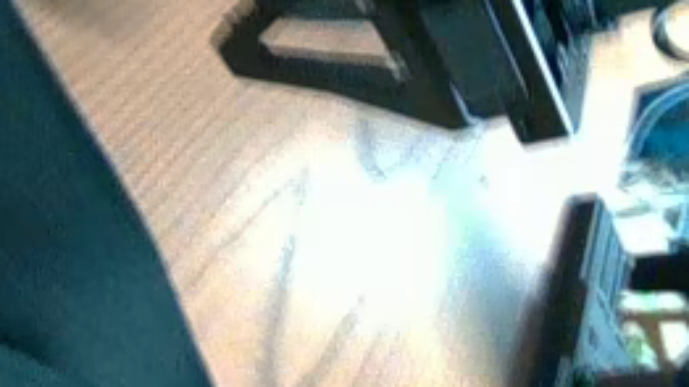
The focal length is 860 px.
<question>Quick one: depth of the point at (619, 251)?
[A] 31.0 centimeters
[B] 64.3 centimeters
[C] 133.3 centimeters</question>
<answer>B</answer>
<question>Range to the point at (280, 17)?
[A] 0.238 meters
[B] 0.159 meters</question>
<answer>A</answer>
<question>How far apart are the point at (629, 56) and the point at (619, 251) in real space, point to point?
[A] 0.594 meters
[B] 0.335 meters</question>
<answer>B</answer>
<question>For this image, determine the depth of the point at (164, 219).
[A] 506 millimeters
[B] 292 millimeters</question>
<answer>B</answer>
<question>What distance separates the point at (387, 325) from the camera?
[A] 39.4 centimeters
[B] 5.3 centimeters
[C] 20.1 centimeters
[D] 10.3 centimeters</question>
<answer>A</answer>
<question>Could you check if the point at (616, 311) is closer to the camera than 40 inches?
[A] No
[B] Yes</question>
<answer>B</answer>
